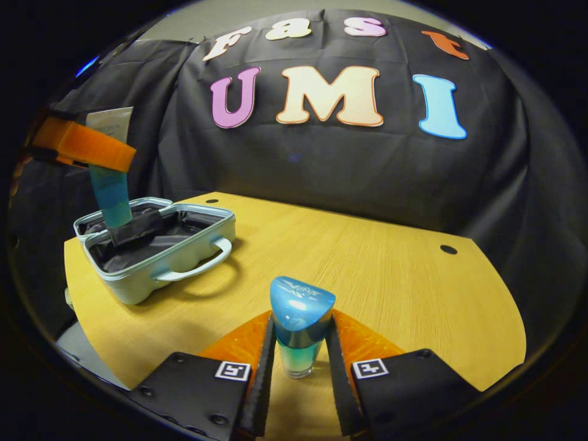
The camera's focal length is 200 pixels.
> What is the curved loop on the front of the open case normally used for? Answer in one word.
Carrying
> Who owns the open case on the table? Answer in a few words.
Can't tell from the photo.
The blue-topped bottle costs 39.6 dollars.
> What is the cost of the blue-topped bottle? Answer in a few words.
39.6 dollars
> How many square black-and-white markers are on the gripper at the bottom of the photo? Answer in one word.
Two
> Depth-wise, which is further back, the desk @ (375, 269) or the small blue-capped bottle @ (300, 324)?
the desk
